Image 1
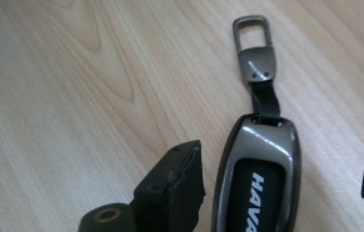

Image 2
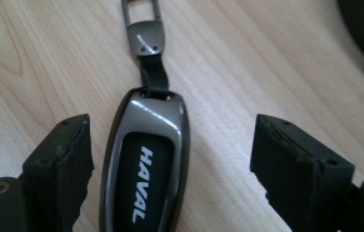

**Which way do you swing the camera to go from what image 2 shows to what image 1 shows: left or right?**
left

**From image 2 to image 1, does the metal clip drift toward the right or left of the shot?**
right

